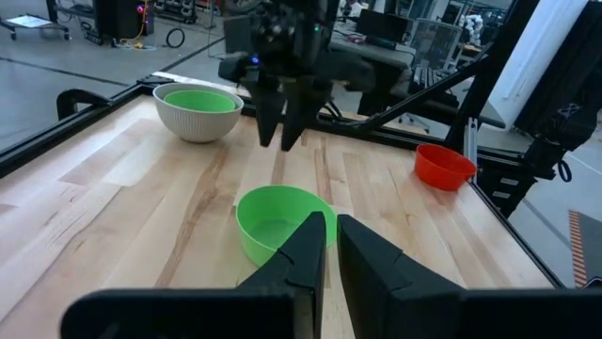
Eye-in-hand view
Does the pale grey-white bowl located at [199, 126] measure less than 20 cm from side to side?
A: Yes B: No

A

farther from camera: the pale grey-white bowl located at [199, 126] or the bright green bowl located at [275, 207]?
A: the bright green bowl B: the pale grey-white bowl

B

